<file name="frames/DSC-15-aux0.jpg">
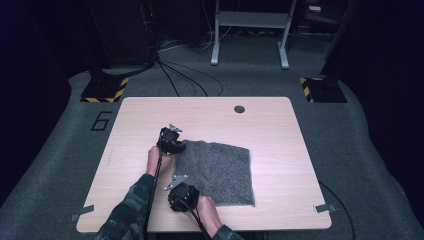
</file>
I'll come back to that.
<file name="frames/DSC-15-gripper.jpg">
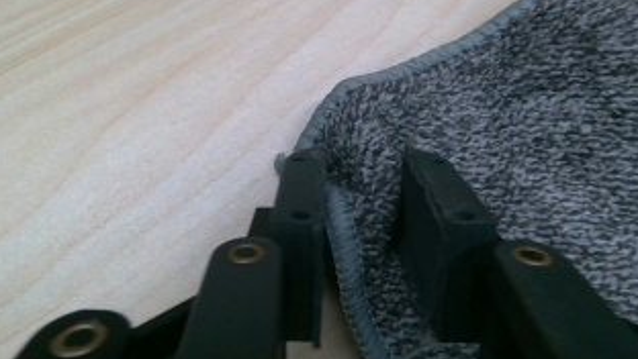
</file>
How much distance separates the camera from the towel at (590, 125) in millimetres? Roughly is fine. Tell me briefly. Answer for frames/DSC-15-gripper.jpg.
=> Looks like 102 millimetres.
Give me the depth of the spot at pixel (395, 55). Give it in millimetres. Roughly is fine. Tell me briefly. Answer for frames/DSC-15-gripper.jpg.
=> Maybe 130 millimetres.
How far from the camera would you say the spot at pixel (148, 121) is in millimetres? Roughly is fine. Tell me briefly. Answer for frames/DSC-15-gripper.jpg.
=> 125 millimetres.
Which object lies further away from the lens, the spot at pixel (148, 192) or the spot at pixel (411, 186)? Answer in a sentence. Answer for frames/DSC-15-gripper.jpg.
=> The spot at pixel (148, 192) sits farther back.
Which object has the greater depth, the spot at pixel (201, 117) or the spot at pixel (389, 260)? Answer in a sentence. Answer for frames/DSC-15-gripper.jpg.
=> The spot at pixel (201, 117) is the farther one.
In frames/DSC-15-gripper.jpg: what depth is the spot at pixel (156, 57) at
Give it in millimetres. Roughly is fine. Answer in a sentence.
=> The depth is 131 millimetres.
